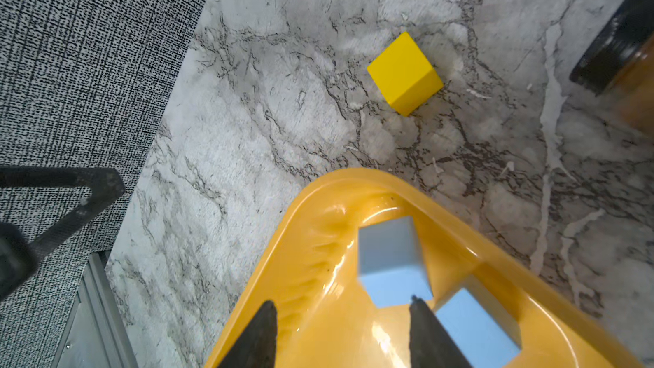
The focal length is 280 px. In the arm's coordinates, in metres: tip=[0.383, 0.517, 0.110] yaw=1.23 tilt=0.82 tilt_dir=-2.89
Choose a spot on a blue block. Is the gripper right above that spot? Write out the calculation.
Blue block: pixel (393, 275)
Where the gripper would land: (396, 288)
Gap right in the image ≈ 0.002 m
Gap up in the image ≈ 0.007 m
Image right, in the arm's axes = (cos(yaw), sin(yaw)) = (cos(1.23), sin(1.23)) = (0.334, 0.942)
Image up, in the arm's axes = (-sin(yaw), cos(yaw)) = (-0.942, 0.334)
Move = gap right × image right + gap up × image up = 0.002 × (0.334, 0.942) + 0.007 × (-0.942, 0.334) = (-0.006, 0.004) m
Target = tip + move = (0.383, 0.517) + (-0.006, 0.004) = (0.377, 0.521) m
Distance to move = √((-0.006)² + 0.004²) = 0.007 m
Lined up (within 0.02 m)? 0.007 < 0.02, so yes
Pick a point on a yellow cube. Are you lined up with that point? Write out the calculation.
Yellow cube: pixel (404, 74)
Where the gripper would land: (396, 288)
Gap right in the image ≈ 0.004 m
Gap up in the image ≈ 0.109 m
Image right, in the arm's axes = (cos(yaw), sin(yaw)) = (cos(1.23), sin(1.23)) = (0.334, 0.942)
Image up, in the arm's axes = (-sin(yaw), cos(yaw)) = (-0.942, 0.334)
Move = gap right × image right + gap up × image up = 0.004 × (0.334, 0.942) + 0.109 × (-0.942, 0.334) = (-0.101, 0.040) m
Target = tip + move = (0.383, 0.517) + (-0.101, 0.040) = (0.282, 0.557) m
Distance to move = √((-0.101)² + 0.040²) = 0.109 m
Lined up (within 0.02 m)? 0.109 ≥ 0.02, so no
